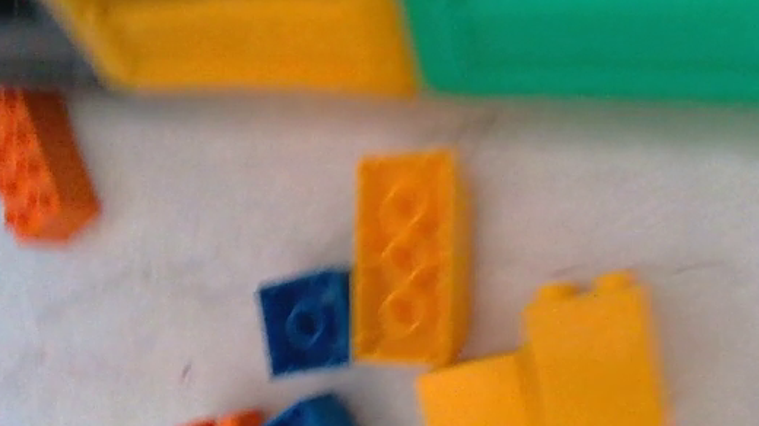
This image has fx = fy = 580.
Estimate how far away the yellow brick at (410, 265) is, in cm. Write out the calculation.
Physical span ≈ 6.3 cm
Edges: (410, 155), (410, 362)
Span in pixels = 362 - 155 = 207 px
Distance = focal length × physical span / span in pixels = 580 × 6.3 / 207 = 17.7 cm
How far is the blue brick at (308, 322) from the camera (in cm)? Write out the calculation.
Physical span ≈ 3.0 cm
Edges: (302, 278), (316, 368)
Span in pixels = √((316 - 302)² + (368 - 278)²) = 91 px
Distance = focal length × physical span / span in pixels = 580 × 3.0 / 91 = 19.1 cm
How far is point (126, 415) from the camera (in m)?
0.248
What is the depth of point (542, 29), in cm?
13.6
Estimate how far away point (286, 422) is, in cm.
19.1
